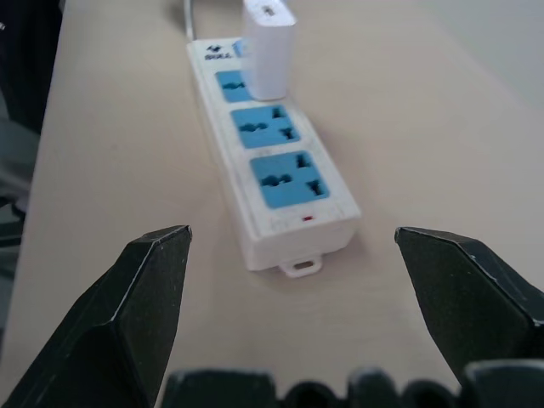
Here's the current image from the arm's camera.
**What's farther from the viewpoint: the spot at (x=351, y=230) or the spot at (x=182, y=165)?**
the spot at (x=182, y=165)

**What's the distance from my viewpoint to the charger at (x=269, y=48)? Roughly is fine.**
7 inches

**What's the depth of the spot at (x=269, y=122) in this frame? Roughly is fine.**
8 inches

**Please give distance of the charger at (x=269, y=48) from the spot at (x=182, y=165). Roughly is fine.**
3 inches

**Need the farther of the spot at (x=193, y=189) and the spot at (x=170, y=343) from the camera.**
the spot at (x=193, y=189)

